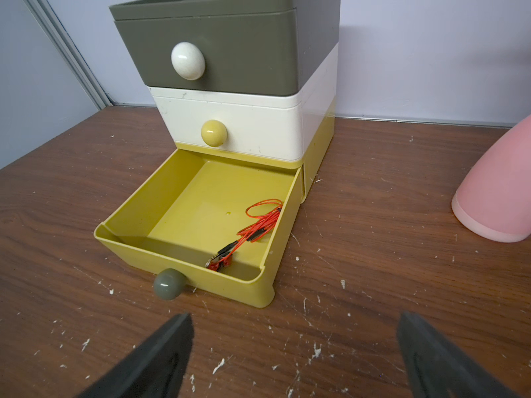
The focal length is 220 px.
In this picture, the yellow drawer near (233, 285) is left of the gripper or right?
left
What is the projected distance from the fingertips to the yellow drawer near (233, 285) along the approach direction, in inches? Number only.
3.5
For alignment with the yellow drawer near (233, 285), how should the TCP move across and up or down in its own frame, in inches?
2.0 to the left and 2.8 down
